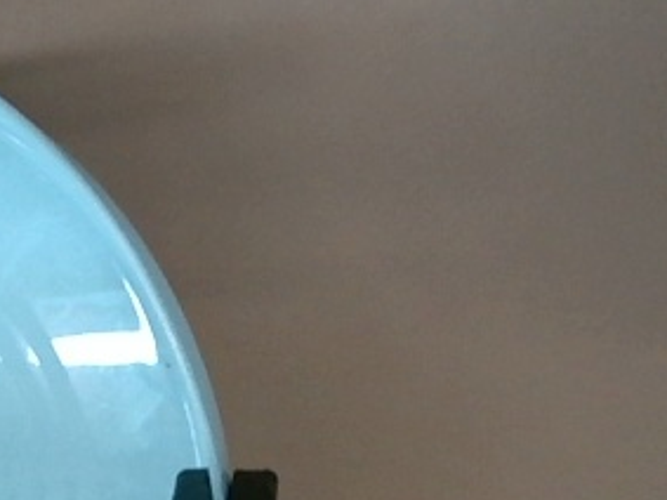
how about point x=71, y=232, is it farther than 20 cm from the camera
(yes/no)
no
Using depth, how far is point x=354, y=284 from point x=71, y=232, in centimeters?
35.0 cm
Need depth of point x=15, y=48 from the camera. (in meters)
0.471 m
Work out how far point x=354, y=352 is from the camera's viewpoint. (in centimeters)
52.6 cm
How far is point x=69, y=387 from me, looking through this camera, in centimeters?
17.7 cm
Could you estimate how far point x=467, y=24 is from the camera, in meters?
0.472 m
